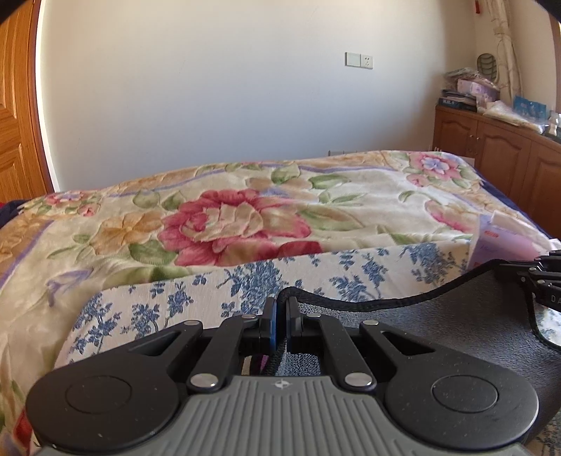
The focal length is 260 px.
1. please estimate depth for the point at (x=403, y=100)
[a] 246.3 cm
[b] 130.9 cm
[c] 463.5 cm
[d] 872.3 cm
[b]
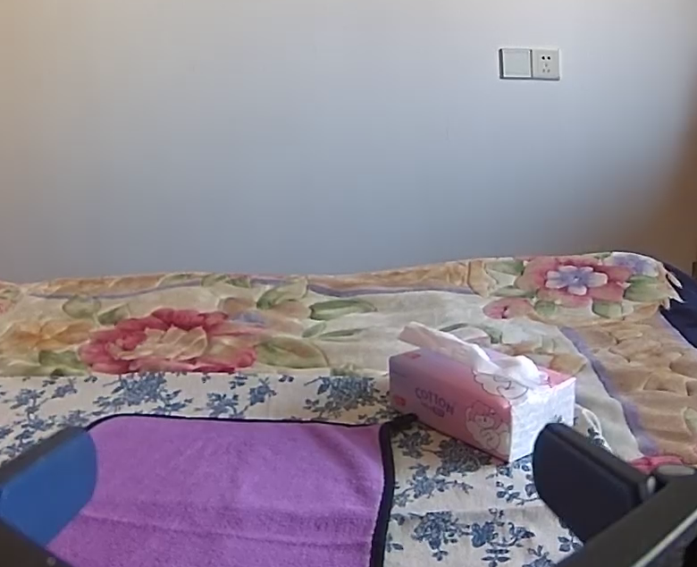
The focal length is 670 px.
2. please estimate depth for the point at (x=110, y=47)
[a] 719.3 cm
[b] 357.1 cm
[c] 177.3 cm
[c]
